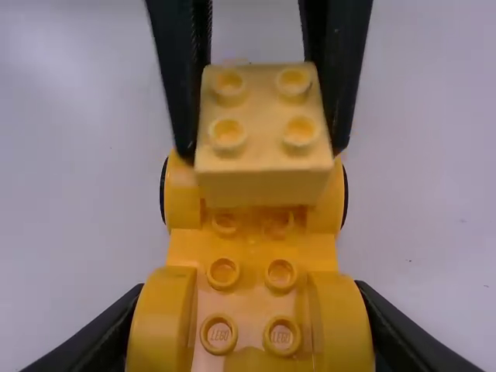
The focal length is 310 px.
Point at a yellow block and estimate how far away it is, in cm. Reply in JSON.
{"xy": [264, 153], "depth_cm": 7.5}
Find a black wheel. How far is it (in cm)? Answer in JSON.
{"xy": [345, 209], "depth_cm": 10.8}
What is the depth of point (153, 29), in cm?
6.8
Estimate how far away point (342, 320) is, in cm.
7.2
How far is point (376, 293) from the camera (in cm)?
8.2
